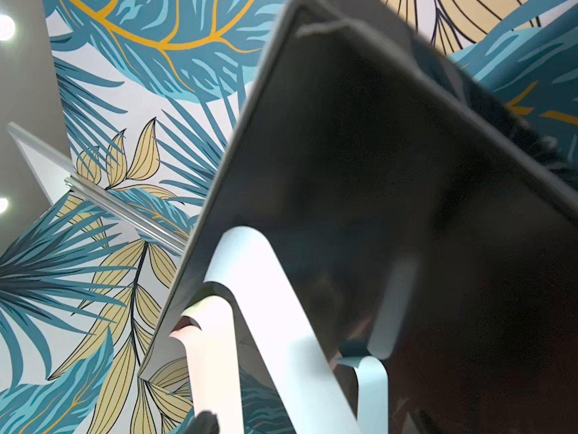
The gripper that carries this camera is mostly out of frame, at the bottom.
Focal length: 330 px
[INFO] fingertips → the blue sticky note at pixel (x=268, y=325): 4 centimeters
